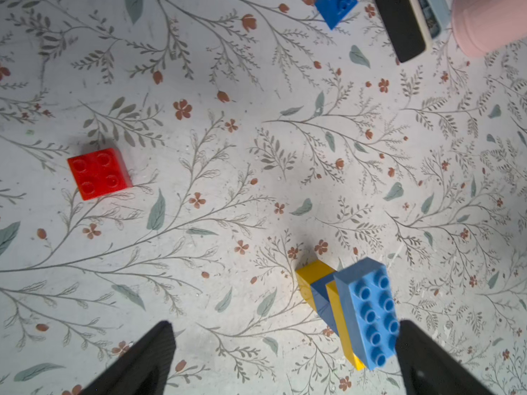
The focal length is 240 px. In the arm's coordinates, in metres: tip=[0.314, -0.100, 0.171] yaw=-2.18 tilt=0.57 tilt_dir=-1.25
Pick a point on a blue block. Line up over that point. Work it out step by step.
Blue block: at (363, 283)
Where the gripper would land: (227, 246)
Error right in the picture ~ 0.074 m
Error up in the picture ~ -0.006 m
Picture right, in the arm's axes = (cos(yaw), sin(yaw)) = (cos(-2.18), sin(-2.18)) = (-0.572, -0.820)
Picture up, in the arm's axes = (-sin(yaw), cos(yaw)) = (0.820, -0.572)
Move = error right * picture right + error up * picture up = 0.074 * (-0.572, -0.820) + (-0.006) * (0.820, -0.572) = (-0.047, -0.057) m
Target = tip + move = (0.314, -0.100) + (-0.047, -0.057) = (0.267, -0.157) m
Distance to move = sqrt((-0.047)**2 + (-0.057)**2) = 0.074 m
Lined up already (within 0.02 m)? 0.074 >= 0.02, so no
